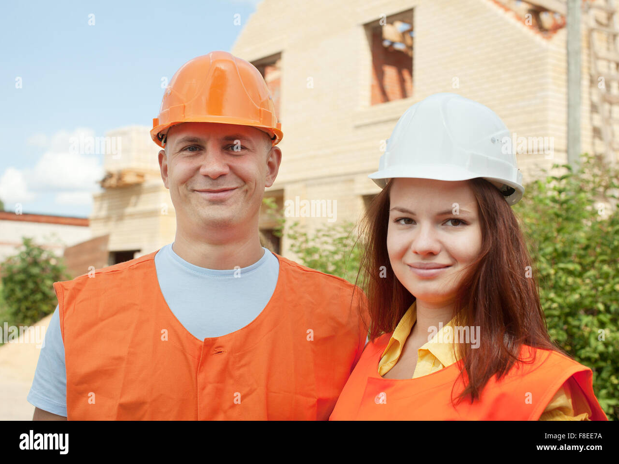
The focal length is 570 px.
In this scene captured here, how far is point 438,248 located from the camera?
193 cm

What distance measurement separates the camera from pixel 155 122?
255 centimetres

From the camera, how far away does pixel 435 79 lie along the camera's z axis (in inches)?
363

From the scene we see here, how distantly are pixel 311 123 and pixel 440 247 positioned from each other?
381 inches

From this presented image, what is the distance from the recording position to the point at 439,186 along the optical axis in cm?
197

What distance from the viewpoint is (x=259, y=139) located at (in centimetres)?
249

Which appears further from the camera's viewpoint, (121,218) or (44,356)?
(121,218)

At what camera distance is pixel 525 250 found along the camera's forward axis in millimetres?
1987

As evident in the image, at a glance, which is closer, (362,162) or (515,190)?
(515,190)

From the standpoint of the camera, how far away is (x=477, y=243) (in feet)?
6.33

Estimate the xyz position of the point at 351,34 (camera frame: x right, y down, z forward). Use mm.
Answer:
(772, -3659, 10616)

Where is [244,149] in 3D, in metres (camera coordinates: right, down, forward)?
(-0.27, -0.35, 2.43)

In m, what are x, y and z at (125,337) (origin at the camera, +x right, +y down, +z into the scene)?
(-0.72, 0.41, 2.24)

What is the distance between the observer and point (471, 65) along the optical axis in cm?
873

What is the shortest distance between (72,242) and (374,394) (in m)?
28.9

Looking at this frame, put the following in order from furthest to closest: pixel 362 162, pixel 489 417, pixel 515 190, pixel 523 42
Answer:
pixel 362 162
pixel 523 42
pixel 515 190
pixel 489 417

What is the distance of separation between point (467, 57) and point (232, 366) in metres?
7.83

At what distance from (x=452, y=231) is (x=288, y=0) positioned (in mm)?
11225

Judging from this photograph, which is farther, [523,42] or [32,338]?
[32,338]

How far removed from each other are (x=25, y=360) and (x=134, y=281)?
10159 mm

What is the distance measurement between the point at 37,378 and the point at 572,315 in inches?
151

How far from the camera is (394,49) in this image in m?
11.5

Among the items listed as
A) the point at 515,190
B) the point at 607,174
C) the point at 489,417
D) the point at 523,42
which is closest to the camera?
the point at 489,417
